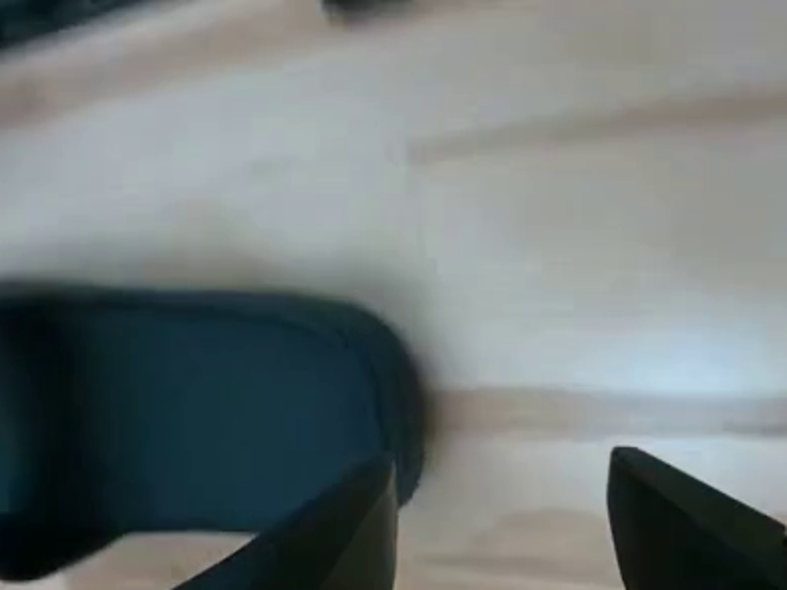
Query: Quick one: is the black slide located at [93, 413] leftward of the tool tip? Return a boolean.
Result: True
